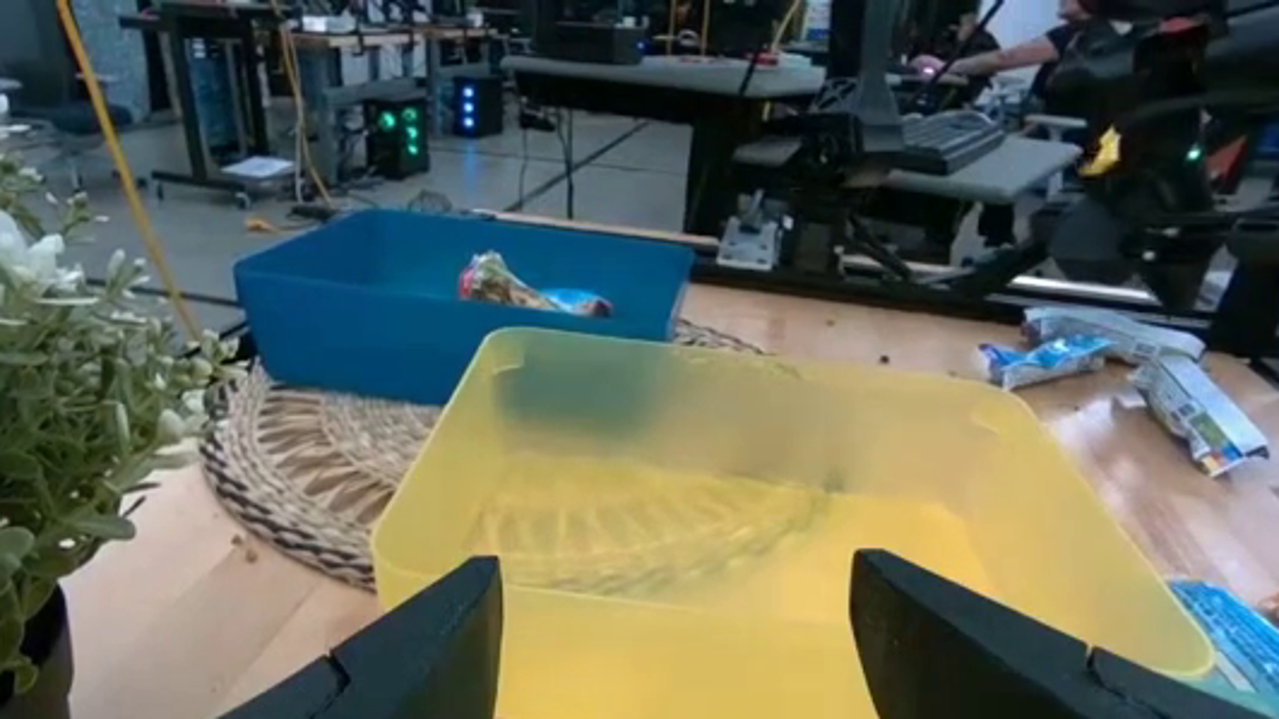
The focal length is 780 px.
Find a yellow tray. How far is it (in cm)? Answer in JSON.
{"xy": [676, 479], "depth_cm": 41.1}
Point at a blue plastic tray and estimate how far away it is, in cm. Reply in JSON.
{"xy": [366, 328], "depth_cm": 44.1}
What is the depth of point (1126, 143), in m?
0.503
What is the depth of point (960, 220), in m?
0.974
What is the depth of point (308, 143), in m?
4.725
